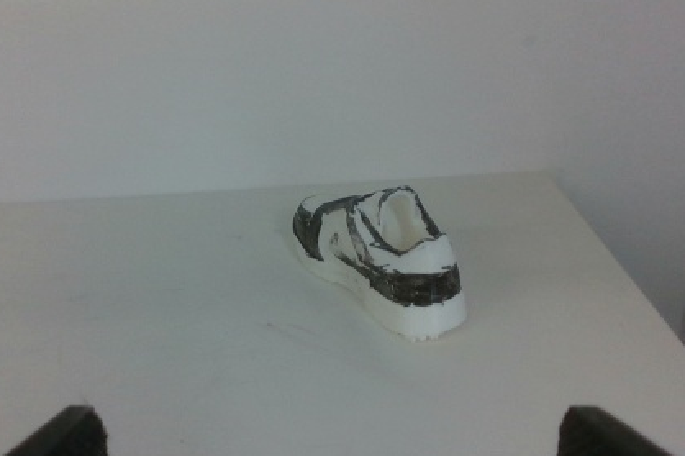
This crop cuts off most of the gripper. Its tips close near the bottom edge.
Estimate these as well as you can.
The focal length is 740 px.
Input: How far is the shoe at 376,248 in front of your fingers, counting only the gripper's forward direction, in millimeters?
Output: 305 mm.
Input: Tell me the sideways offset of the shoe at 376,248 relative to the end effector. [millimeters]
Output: Right by 40 mm.
